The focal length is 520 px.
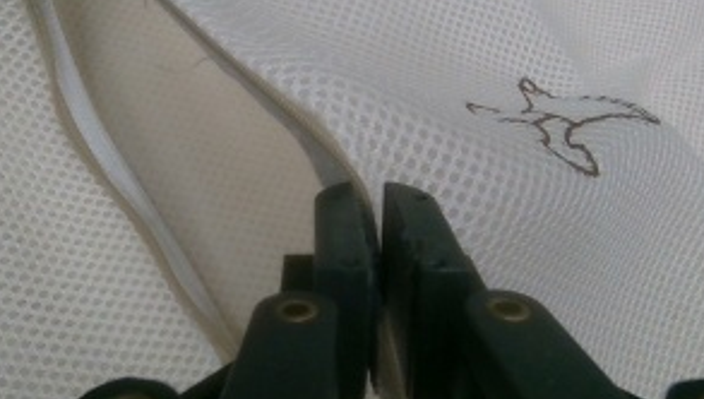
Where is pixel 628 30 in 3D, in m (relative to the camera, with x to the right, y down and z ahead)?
(0.143, -0.088, 0.277)

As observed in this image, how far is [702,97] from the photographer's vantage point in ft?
0.90

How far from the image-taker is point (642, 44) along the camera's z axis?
0.908 ft

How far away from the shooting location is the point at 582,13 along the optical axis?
0.27m

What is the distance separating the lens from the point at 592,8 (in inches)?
10.79

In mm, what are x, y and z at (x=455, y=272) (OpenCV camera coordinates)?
(15, 11, 76)

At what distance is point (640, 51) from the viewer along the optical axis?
27.5 centimetres

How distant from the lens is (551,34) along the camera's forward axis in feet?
0.83

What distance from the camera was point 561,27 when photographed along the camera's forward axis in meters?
0.26

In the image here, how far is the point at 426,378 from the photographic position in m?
0.08

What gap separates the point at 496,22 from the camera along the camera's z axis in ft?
0.80
